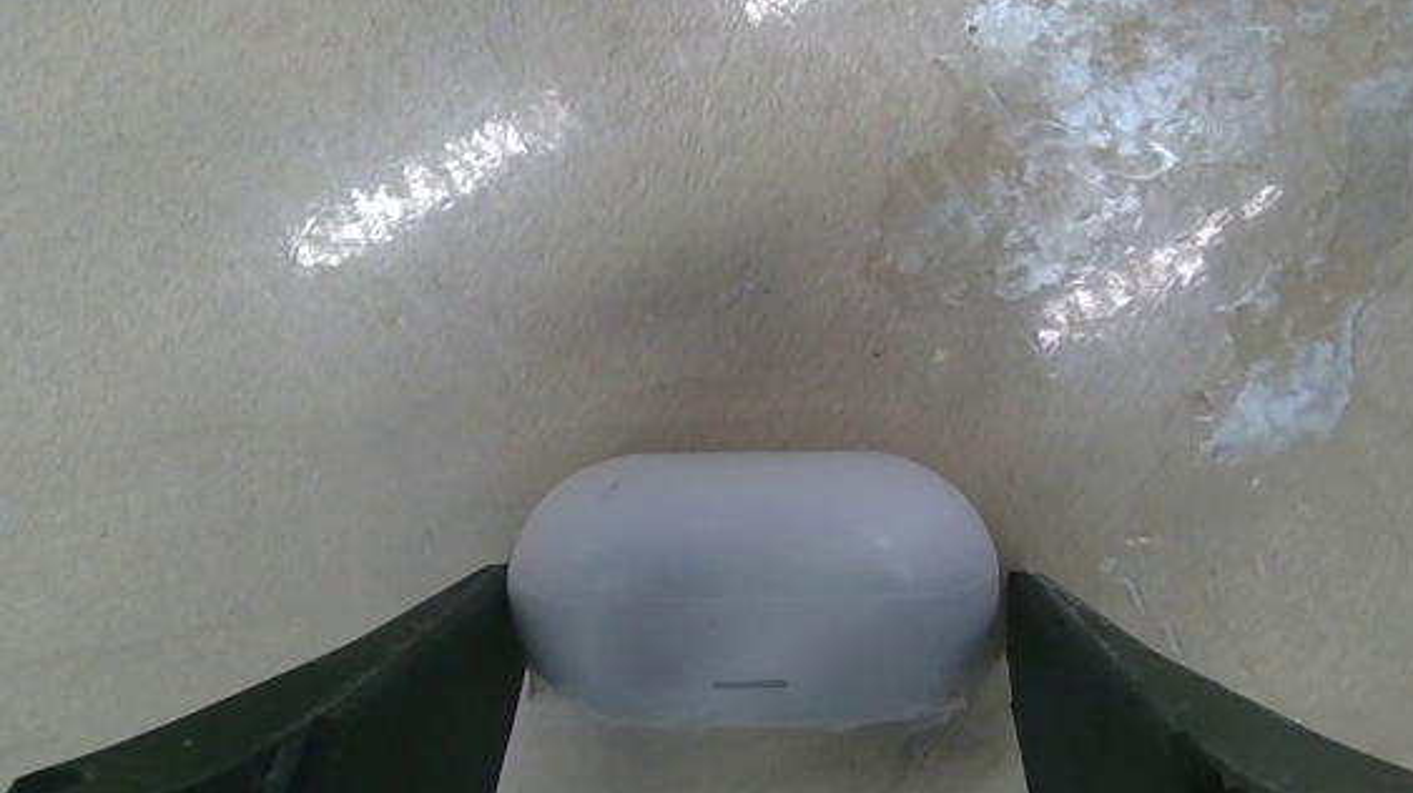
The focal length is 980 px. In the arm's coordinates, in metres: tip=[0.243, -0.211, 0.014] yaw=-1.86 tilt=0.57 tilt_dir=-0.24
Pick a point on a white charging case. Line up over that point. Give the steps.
White charging case: at (706, 588)
Spot straight below the gripper: (765, 583)
Gap right in the image ≈ -0.006 m
Gap up in the image ≈ 0.010 m
Image right, in the arm's axes = (cos(yaw), sin(yaw)) = (cos(-1.86), sin(-1.86)) = (-0.285, -0.958)
Image up, in the arm's axes = (-sin(yaw), cos(yaw)) = (0.958, -0.285)
Move = gap right * image right + gap up * image up = -0.006 * (-0.285, -0.958) + 0.010 * (0.958, -0.285) = (0.011, 0.003) m
Goal = tip + move = (0.243, -0.211) + (0.011, 0.003) = (0.254, -0.208) m
Length of the move = sqrt(0.011^2 + 0.003^2) = 0.011 m
Lined up already (within 0.02 m)? 0.011 < 0.02, so yes
